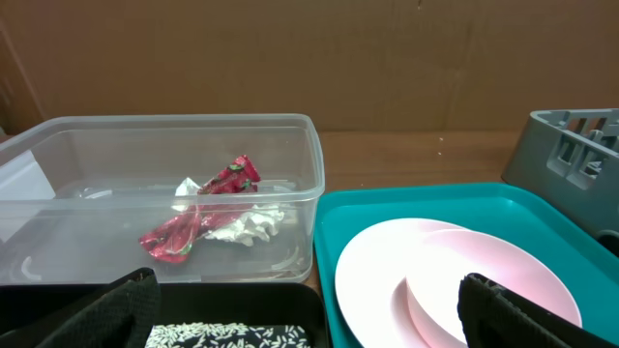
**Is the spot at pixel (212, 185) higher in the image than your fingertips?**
Yes

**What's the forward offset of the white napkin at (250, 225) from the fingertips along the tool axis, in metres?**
0.151 m

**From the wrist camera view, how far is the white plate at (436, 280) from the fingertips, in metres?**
0.233 m

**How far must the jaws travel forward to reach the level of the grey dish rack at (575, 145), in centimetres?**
27.9 cm

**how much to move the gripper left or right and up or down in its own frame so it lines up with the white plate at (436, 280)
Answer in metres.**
Right by 0.116 m, then down by 0.141 m

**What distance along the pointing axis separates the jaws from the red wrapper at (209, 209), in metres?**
0.135 m

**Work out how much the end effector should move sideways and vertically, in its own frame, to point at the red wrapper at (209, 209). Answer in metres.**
Left by 0.078 m, then down by 0.058 m

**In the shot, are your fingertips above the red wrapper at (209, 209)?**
No

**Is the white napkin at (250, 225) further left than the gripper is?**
Yes

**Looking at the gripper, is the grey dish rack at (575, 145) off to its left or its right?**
Right

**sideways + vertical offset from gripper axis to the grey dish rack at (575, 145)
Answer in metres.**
Right by 0.317 m, then down by 0.060 m

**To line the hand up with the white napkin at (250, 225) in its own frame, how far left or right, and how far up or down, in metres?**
Left by 0.051 m, then down by 0.085 m

